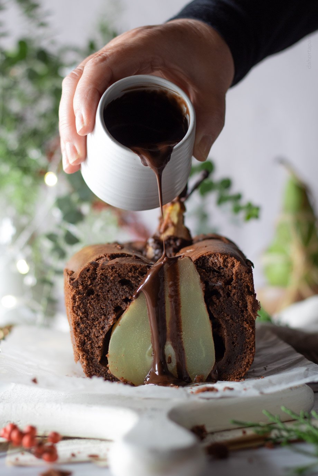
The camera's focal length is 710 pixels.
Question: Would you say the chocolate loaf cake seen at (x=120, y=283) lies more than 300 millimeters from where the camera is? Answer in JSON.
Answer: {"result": true}

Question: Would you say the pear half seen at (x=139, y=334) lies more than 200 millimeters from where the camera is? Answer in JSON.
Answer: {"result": true}

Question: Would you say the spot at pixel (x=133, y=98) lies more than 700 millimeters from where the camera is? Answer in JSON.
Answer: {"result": false}

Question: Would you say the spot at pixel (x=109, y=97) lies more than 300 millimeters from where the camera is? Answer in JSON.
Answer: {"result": true}

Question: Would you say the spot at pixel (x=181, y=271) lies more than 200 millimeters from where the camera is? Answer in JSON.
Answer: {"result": true}

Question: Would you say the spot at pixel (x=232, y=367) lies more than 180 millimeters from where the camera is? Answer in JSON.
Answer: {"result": true}

